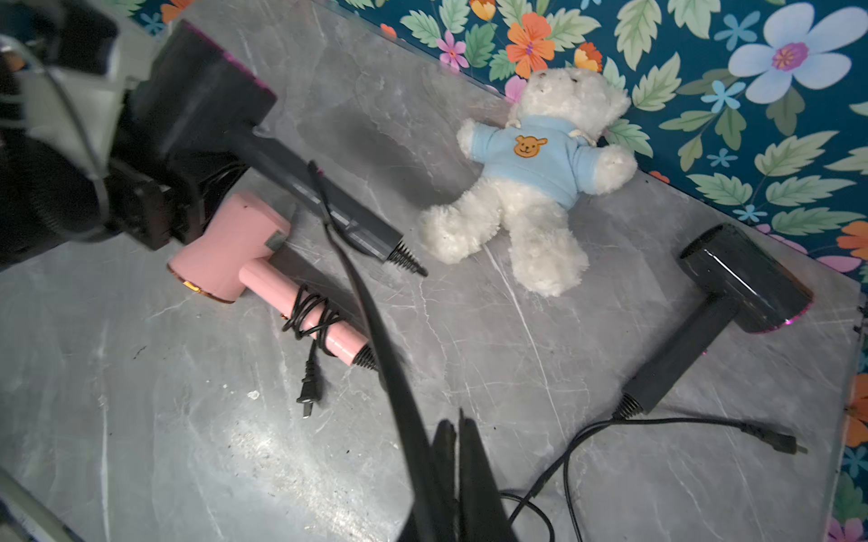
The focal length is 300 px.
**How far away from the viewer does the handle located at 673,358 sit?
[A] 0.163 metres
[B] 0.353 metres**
B

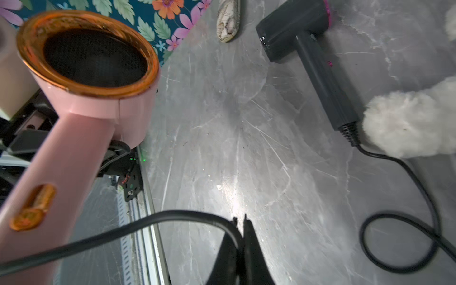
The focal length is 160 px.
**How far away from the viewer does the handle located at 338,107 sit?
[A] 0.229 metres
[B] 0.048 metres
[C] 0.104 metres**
A

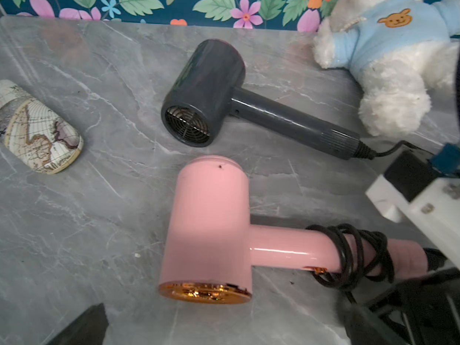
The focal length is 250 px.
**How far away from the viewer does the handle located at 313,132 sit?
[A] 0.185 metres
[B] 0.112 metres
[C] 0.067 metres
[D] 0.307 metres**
D

